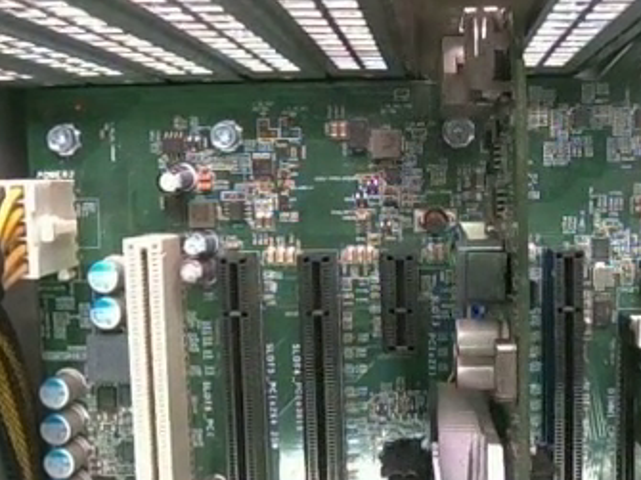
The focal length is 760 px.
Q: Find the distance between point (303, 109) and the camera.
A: 19.2 centimetres
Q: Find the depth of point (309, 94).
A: 19.1 centimetres
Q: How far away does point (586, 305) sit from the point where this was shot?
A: 18.4 centimetres
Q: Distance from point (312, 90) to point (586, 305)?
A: 8.8 centimetres
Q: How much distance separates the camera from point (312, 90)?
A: 19.1 centimetres
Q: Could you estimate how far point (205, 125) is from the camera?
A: 19.6 centimetres
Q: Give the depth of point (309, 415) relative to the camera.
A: 19.6 centimetres
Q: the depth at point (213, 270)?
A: 19.5 centimetres
